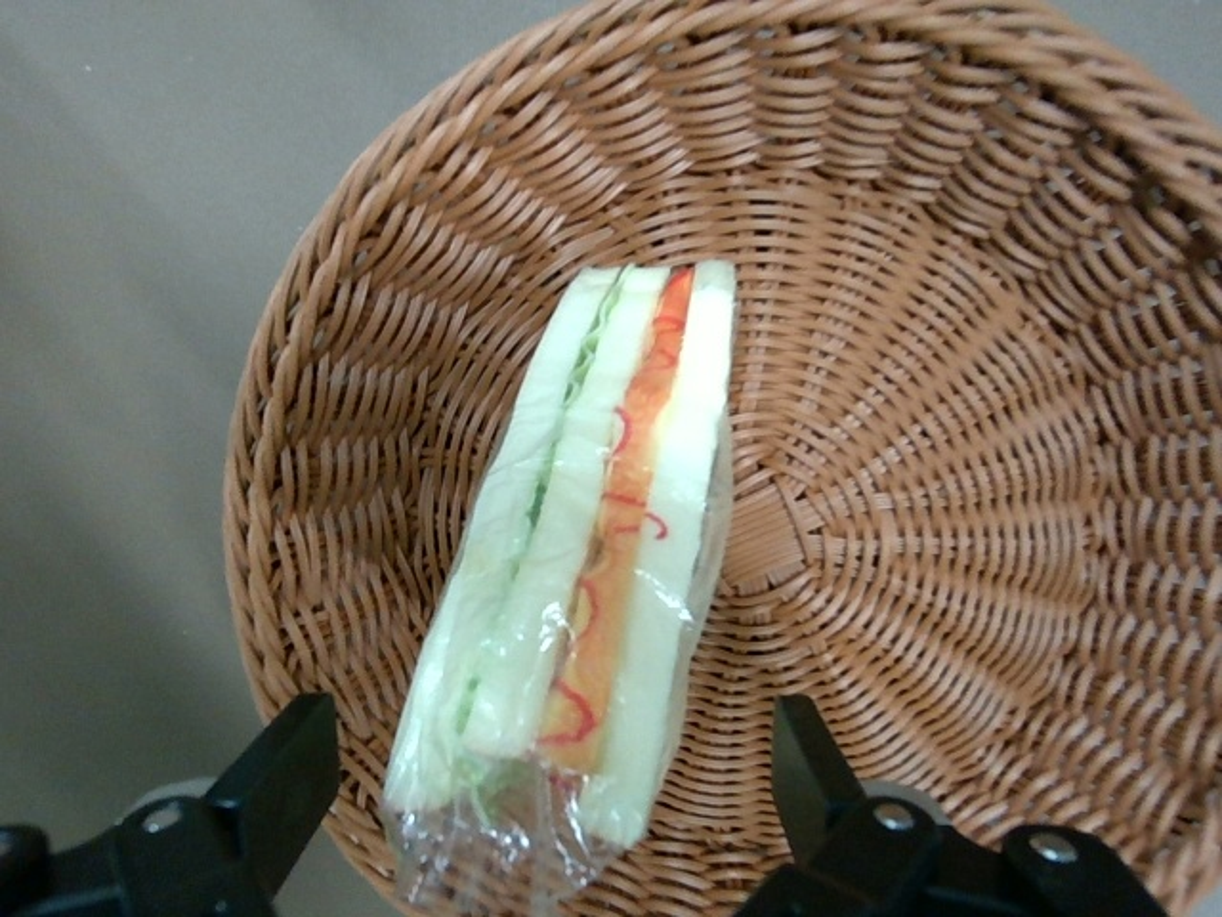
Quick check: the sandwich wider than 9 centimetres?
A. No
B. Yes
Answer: A
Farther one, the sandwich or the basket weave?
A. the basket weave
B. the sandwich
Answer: A
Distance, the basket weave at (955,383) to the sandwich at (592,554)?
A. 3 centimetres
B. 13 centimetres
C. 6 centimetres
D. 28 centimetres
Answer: B
